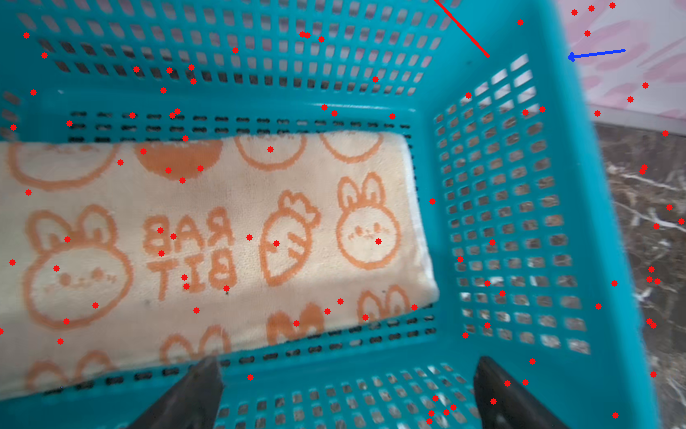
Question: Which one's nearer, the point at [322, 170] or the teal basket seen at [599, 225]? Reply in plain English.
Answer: In this photo, of the point at [322, 170] and the teal basket seen at [599, 225], the one closer to the camera is the teal basket seen at [599, 225].

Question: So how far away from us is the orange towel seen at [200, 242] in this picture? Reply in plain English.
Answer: Relative to the camera, the orange towel seen at [200, 242] sits at a depth of 17.1 cm.

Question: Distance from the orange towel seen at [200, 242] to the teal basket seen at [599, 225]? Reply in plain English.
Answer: Straight-line distance, the teal basket seen at [599, 225] to the orange towel seen at [200, 242]: 22.0 cm.

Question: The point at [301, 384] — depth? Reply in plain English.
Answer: Judging by eye, the point at [301, 384] is 17.5 cm from the camera.

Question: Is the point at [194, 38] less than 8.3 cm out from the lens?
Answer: nope

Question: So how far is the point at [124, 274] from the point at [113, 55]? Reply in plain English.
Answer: A straight line from the point at [124, 274] to the point at [113, 55] would be 13.0 cm long.

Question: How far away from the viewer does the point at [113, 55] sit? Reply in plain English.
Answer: The point at [113, 55] lies at roughly 17.5 cm from the camera.

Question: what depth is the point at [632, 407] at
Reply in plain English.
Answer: The point at [632, 407] appears at a camera distance of 12.3 cm.

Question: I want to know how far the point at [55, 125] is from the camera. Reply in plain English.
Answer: The camera's distance to the point at [55, 125] comes out to 18.0 cm.

